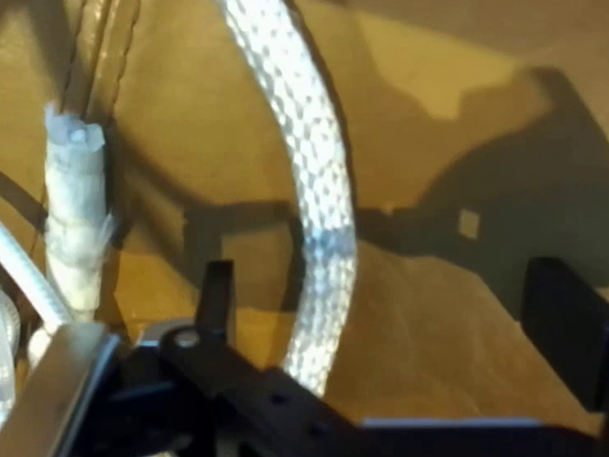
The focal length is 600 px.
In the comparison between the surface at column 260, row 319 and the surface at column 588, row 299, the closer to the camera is the surface at column 588, row 299.
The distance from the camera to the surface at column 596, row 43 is 14.7 centimetres.
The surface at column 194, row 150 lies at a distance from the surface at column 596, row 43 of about 10.1 centimetres.
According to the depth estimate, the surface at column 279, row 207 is 16.3 centimetres from the camera.
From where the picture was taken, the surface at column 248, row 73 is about 14.7 centimetres away.
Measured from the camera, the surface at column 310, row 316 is 16.5 centimetres away.
